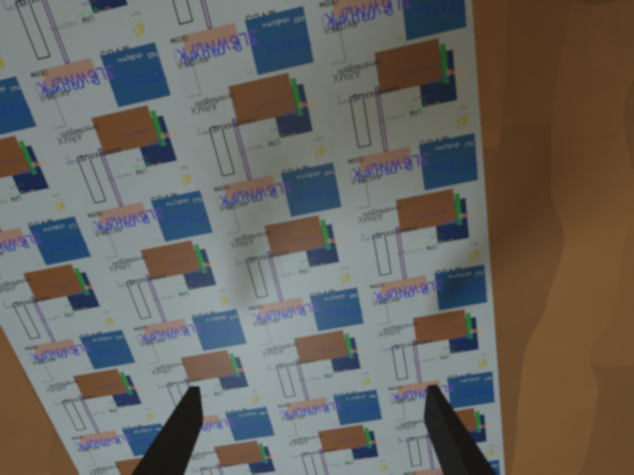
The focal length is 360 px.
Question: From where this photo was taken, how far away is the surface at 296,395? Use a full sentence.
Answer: In camera coordinates, the surface at 296,395 has a depth of 0.165 m.

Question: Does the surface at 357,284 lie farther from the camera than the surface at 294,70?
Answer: yes

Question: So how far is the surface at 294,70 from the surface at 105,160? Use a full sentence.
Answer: The distance of the surface at 294,70 from the surface at 105,160 is about 0.078 m.

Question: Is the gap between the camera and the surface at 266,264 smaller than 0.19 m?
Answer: yes

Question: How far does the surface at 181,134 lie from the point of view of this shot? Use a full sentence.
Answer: The surface at 181,134 sits 0.131 m from the camera.

